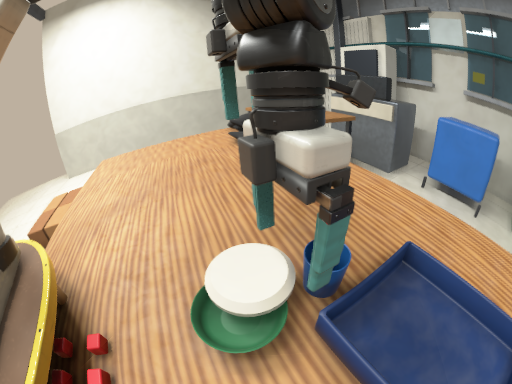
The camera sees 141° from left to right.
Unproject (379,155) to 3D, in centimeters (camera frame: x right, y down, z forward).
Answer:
(166.0, -49.1, 242.5)

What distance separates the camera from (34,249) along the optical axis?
241mm

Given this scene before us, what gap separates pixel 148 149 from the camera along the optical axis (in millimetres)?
1161

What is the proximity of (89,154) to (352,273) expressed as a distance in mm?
5108

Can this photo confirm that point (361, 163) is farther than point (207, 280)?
Yes

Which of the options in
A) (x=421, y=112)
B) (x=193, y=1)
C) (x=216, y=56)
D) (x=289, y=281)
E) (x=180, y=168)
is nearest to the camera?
(x=289, y=281)

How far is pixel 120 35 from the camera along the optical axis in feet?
9.130

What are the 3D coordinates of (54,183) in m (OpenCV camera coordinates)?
(-4.906, -0.207, 3.359)

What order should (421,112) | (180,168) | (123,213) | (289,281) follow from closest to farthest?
(289,281), (123,213), (180,168), (421,112)

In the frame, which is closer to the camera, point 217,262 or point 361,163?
point 217,262

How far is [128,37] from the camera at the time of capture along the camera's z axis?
2.890 meters

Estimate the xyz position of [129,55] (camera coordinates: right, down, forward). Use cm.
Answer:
(-262.9, -283.7, 309.5)

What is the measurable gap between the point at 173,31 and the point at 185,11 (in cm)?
56.5

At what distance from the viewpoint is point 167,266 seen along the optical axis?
0.355 m

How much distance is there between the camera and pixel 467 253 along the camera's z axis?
0.270m

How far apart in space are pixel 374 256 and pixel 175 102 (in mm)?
4638

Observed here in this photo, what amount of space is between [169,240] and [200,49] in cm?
472.1

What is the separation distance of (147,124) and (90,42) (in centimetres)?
242.3

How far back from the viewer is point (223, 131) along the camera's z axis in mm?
1339

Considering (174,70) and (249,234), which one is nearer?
(249,234)

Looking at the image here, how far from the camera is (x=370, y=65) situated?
2.565 meters

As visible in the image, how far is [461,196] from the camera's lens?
1.715 m

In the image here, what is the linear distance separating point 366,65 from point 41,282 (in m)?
3.950
